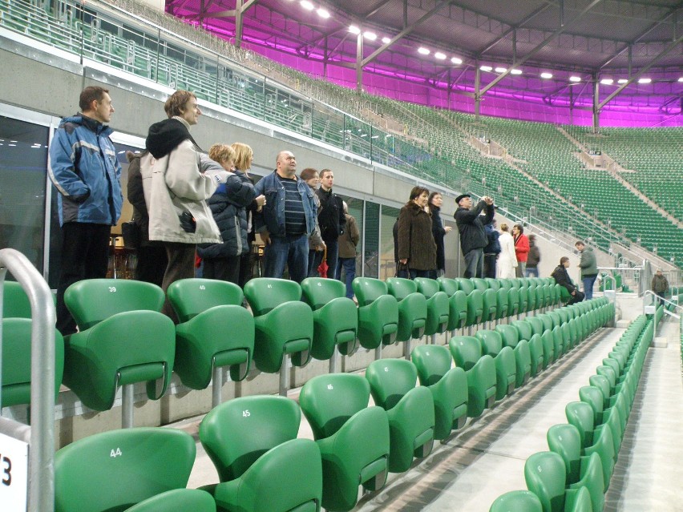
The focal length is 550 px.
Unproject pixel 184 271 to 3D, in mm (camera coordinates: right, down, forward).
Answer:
(-713, 69, 2484)

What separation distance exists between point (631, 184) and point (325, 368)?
19443 mm

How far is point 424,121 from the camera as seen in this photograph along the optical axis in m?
20.1

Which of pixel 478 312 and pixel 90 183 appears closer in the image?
pixel 90 183

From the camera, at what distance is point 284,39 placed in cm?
2131

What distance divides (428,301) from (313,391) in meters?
2.11

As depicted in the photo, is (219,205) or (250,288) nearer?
(250,288)

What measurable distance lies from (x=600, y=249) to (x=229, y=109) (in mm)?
10191

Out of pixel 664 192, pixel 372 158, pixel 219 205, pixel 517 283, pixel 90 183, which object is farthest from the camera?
pixel 664 192

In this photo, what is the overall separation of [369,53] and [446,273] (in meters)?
16.3

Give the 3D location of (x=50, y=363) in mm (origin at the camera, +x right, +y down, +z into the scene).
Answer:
(-442, 163, 829)

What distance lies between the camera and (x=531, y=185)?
1636 cm

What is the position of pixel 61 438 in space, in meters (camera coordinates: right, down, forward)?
(-0.88, 0.58, 1.72)

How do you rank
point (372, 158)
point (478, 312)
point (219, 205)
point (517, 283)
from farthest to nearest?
point (372, 158)
point (517, 283)
point (478, 312)
point (219, 205)

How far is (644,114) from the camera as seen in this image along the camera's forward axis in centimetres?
2911

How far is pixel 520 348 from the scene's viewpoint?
124 inches

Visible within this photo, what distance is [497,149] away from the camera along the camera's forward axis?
21312 mm

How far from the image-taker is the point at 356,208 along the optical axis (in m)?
7.07

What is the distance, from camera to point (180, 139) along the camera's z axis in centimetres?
246

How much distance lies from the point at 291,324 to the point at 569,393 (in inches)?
86.1

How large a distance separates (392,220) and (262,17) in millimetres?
15354

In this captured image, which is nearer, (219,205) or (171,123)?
(171,123)

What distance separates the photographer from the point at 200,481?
5.74 feet
